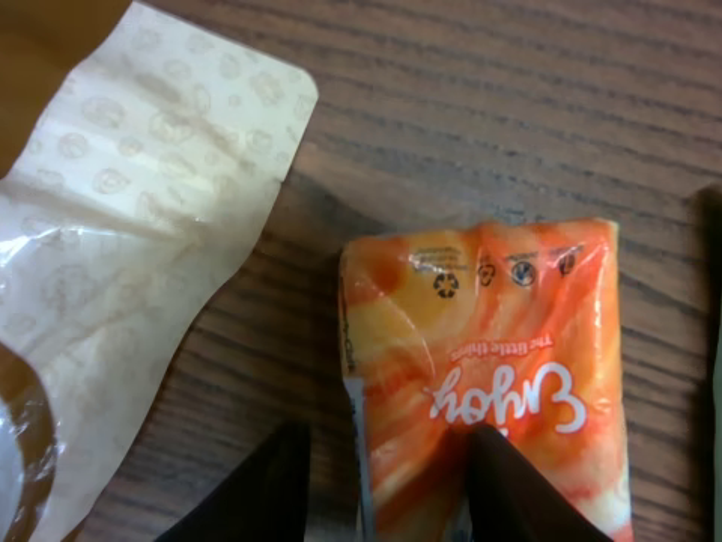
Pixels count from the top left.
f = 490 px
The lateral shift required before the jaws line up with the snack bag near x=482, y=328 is 0.016m right.
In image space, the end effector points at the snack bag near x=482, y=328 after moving up.
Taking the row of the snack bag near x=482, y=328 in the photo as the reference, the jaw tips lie below it.
